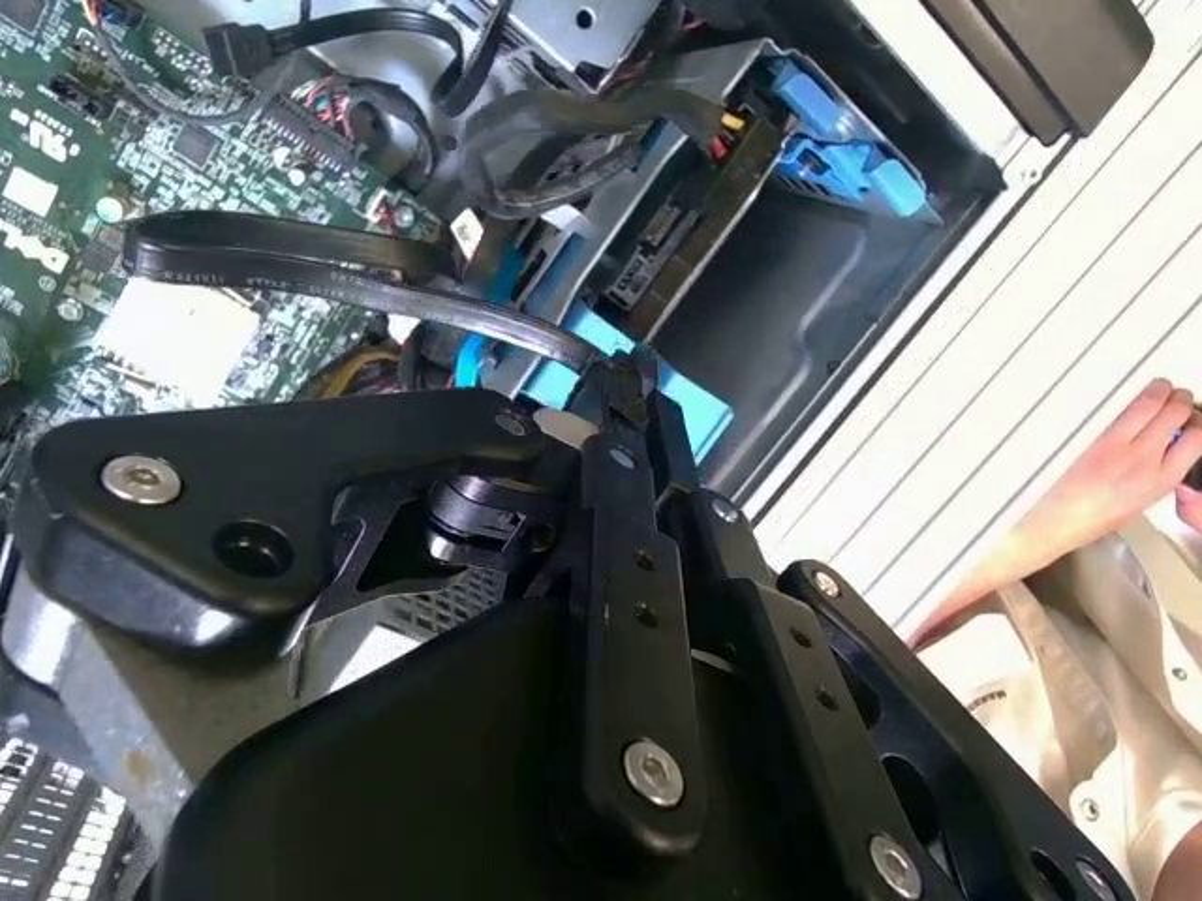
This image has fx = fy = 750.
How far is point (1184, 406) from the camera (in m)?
0.549
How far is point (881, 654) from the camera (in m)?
0.102
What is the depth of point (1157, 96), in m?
0.359
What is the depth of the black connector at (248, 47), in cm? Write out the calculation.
Physical size ≈ 1.9 cm
Edge pixels: (211, 58), (271, 41)
Size in pixels = sqrt((271 - 211)^2 + (58 - 41)^2) = 62 px
Distance from the camera = focal length * physical size / size in pixels = 750 * 1.9 / 62 = 23.0 cm
